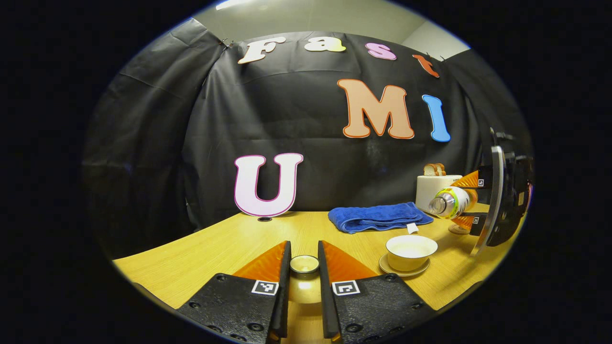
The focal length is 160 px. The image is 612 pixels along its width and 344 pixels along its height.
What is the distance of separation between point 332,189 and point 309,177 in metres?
0.121

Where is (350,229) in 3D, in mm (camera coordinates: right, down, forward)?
(128, 185, 424)

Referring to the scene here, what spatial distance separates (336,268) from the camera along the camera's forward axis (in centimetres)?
8.6

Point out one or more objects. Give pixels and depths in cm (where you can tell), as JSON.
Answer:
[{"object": "folded blue towel", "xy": [377, 216], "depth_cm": 45.3}, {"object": "wooden table", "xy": [215, 251], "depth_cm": 26.6}, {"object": "teacup lid", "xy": [304, 264], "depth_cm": 10.1}, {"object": "uncapped water bottle", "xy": [448, 202]}, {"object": "uncovered white teacup", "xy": [411, 252]}, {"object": "round coaster", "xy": [458, 230]}]

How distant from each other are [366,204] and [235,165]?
67.3cm

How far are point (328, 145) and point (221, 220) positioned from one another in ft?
2.168

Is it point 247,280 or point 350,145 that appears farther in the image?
point 350,145

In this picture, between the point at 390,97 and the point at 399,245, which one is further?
the point at 390,97

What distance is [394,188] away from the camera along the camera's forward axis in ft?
2.180

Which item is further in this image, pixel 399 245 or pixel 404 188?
pixel 404 188

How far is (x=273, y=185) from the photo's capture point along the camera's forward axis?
712 millimetres

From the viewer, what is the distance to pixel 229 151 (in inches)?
26.69

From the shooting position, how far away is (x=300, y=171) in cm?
69.6

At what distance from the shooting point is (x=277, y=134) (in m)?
0.698

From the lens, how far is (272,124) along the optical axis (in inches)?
27.13

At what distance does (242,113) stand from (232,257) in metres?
0.731

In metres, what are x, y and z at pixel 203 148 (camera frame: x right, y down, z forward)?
(-0.517, -0.150, 0.627)

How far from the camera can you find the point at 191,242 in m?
0.277
